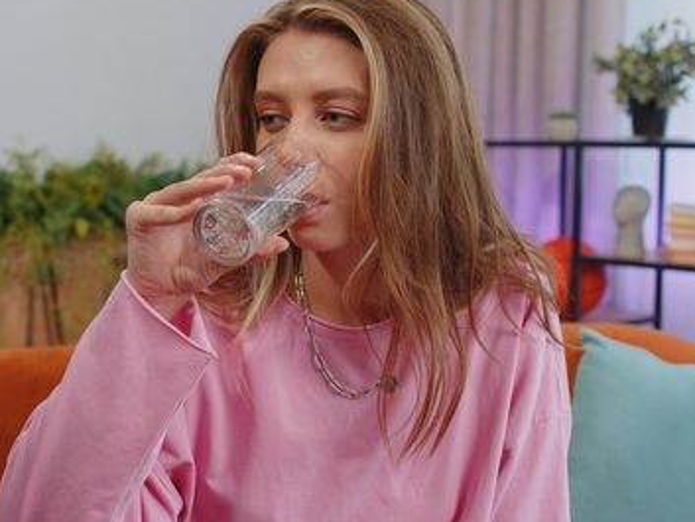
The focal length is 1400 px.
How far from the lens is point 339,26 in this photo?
4.14 feet

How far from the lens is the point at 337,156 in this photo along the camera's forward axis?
123cm

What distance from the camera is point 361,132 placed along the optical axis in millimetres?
1243

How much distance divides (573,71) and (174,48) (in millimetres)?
1353

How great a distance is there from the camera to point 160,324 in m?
1.07

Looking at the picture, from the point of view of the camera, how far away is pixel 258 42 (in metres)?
1.34

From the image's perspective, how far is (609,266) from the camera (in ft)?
14.0

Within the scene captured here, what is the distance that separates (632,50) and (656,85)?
11 cm

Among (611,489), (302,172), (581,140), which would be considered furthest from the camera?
(581,140)

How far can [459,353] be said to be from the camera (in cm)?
129

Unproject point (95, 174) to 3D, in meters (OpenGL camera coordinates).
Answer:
(-0.75, 0.26, -4.14)

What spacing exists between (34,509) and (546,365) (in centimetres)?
50

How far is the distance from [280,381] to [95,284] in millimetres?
2772

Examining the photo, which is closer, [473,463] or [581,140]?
[473,463]

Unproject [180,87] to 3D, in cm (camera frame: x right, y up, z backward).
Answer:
(-57, 59, -476)

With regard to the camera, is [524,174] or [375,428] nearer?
[375,428]

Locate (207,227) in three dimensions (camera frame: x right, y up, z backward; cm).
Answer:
(-11, 3, -106)

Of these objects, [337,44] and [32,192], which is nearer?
[337,44]

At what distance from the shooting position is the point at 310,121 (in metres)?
1.24

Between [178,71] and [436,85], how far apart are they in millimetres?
3584

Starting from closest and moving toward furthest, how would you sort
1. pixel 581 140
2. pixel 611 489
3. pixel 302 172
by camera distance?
pixel 302 172 < pixel 611 489 < pixel 581 140

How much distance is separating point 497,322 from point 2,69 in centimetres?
328

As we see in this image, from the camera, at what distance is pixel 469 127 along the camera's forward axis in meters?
1.31
